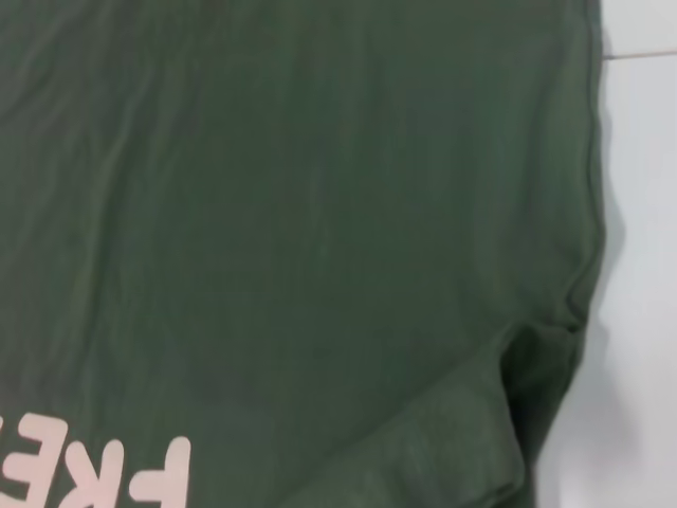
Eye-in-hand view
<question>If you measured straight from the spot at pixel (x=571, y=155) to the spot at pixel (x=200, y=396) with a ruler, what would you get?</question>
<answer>Straight line: 20.5 cm.</answer>
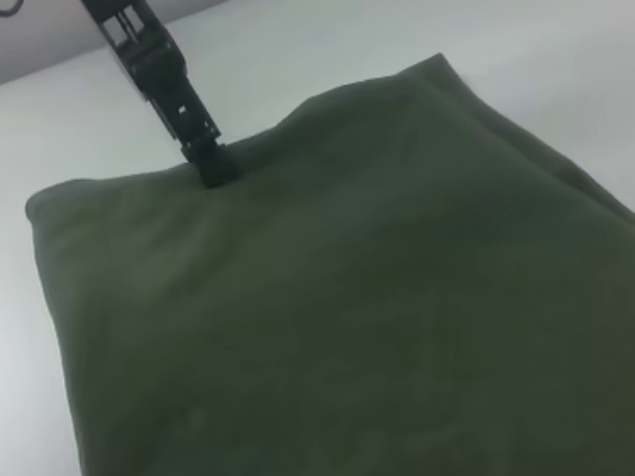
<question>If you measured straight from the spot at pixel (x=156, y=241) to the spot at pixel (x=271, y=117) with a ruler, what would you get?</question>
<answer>Straight line: 13.8 cm.</answer>
